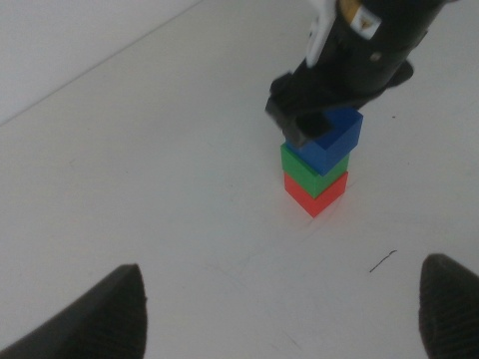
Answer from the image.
fingertips to the green cube ... 12.5 inches
